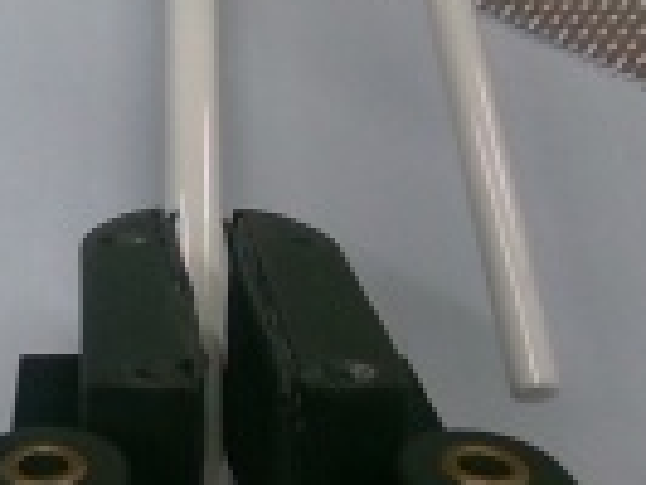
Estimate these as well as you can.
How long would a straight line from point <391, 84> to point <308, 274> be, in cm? 5.9
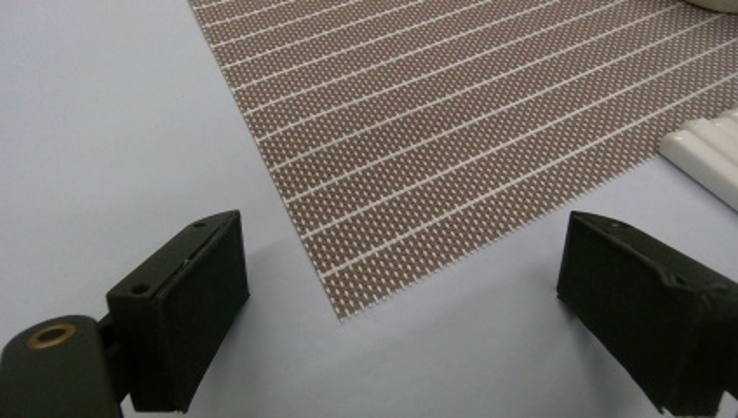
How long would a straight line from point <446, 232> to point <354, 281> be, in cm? 2.9
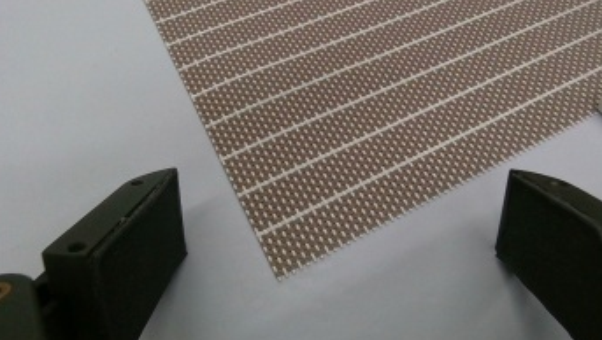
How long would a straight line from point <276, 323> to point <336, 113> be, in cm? 6.3
